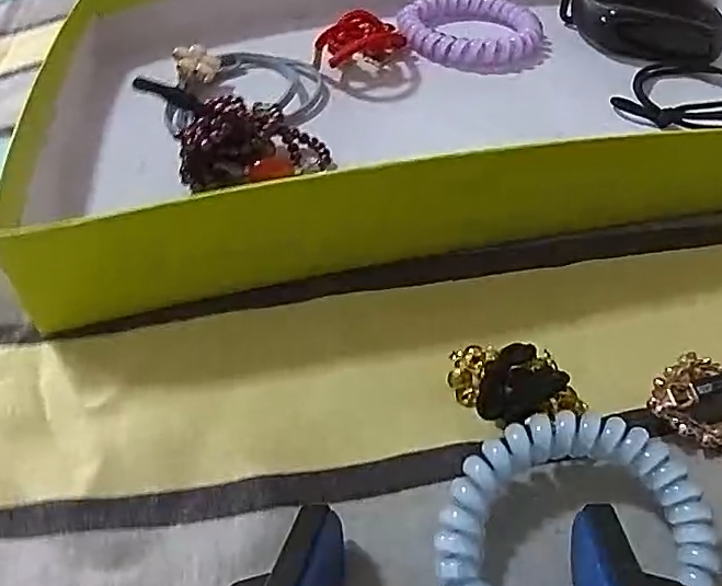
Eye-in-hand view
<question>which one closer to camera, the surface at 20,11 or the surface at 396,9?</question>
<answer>The surface at 396,9 is closer to the camera.</answer>
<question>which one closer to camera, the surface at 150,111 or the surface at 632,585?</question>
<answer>The surface at 632,585 is closer to the camera.</answer>
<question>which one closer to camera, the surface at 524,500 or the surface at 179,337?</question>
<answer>The surface at 524,500 is closer to the camera.</answer>
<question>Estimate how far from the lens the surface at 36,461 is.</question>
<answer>It's roughly 13.9 cm from the lens.</answer>
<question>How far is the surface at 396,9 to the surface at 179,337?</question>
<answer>It's about 17.2 cm.</answer>
